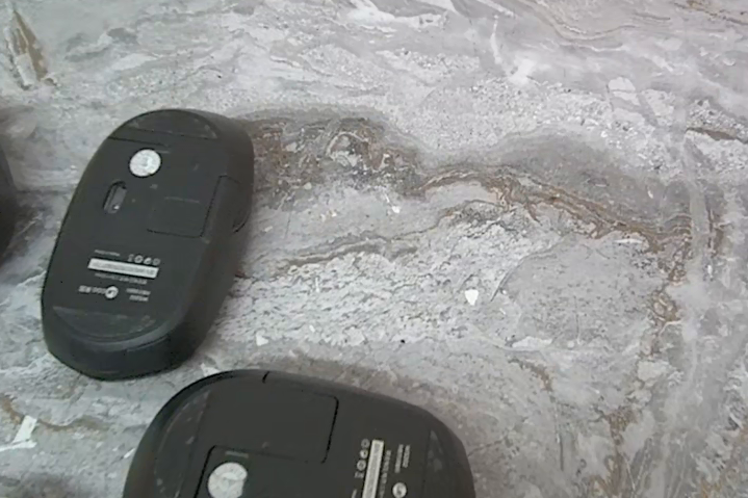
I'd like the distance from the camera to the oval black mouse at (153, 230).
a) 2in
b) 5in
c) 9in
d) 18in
c)
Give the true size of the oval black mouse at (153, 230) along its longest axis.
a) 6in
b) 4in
b)
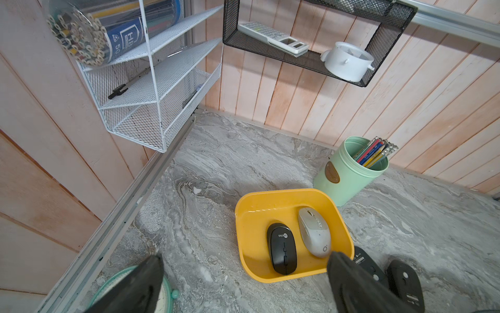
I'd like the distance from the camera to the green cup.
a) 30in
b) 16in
b)
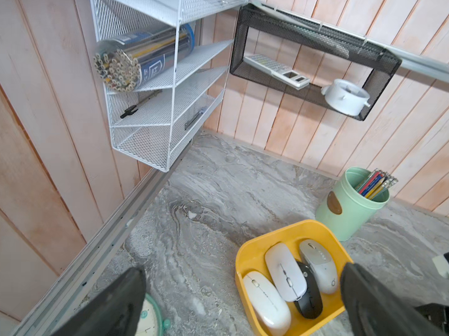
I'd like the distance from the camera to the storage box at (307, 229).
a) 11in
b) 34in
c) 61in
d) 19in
d)
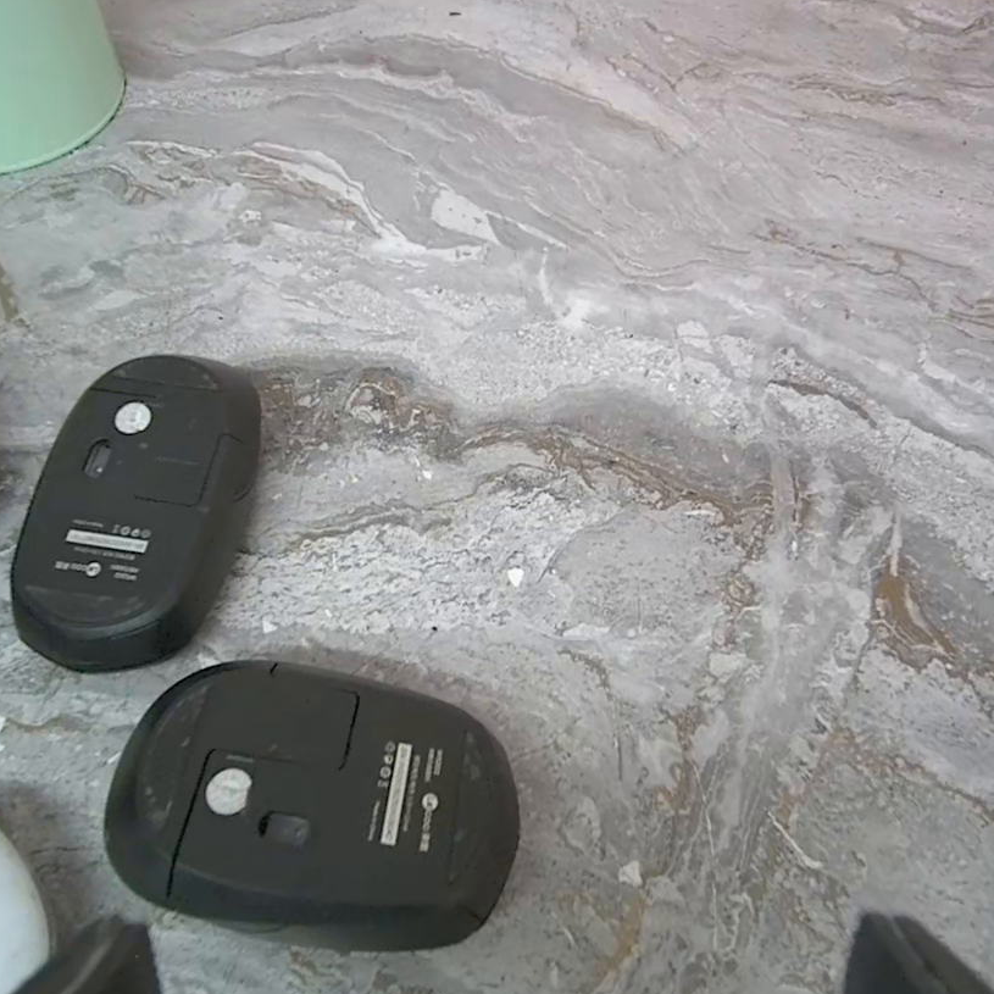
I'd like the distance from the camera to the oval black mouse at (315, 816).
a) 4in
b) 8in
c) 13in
b)
